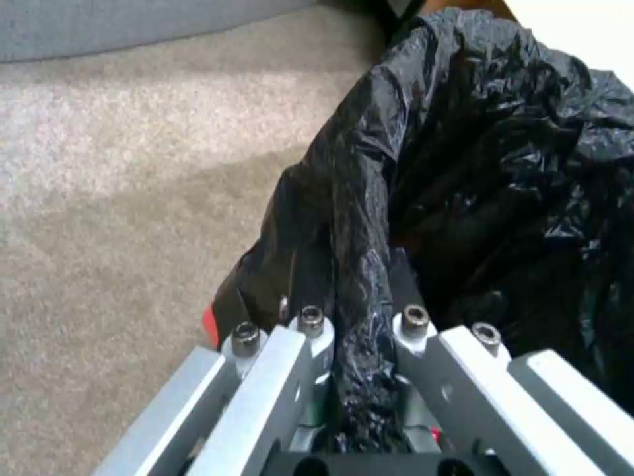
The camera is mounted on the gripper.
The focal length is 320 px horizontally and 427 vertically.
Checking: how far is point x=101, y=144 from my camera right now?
320 mm
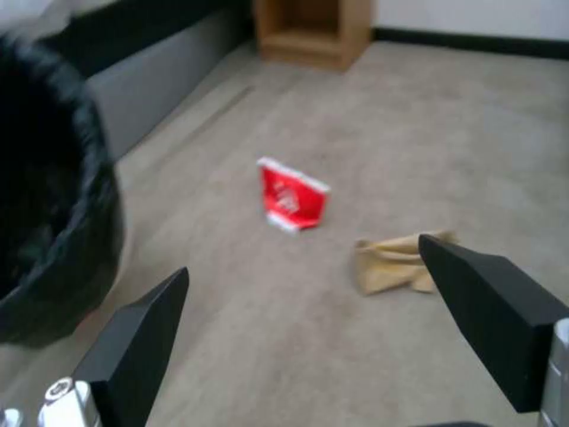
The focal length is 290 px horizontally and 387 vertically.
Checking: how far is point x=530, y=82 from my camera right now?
921 mm
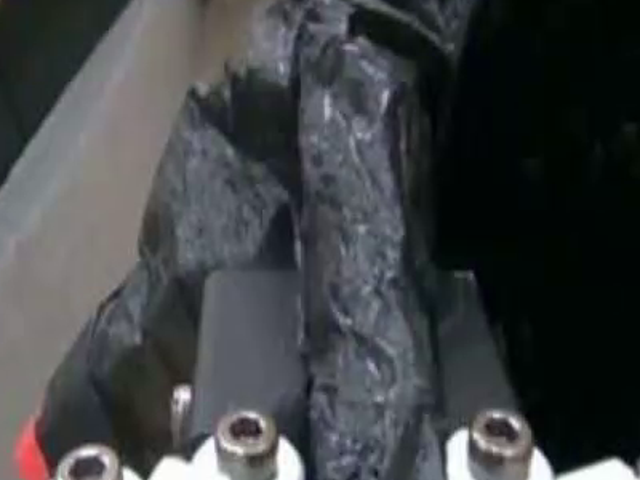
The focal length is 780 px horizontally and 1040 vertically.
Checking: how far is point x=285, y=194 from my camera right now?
130 mm
